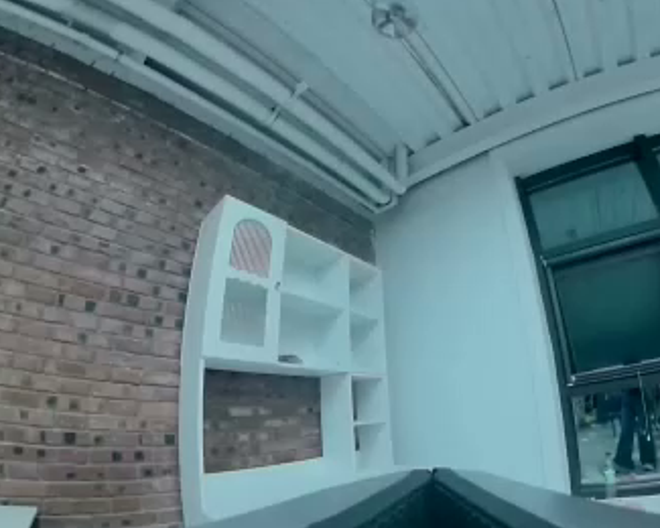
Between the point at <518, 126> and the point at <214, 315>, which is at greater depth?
the point at <518, 126>
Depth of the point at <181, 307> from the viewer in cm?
approx. 133 centimeters
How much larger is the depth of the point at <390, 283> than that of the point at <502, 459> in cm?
approx. 96 centimeters
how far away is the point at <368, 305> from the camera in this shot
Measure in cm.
approx. 180 centimeters
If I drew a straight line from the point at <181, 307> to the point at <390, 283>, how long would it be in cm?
approx. 131 centimeters
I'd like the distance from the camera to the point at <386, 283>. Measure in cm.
approx. 214 centimeters
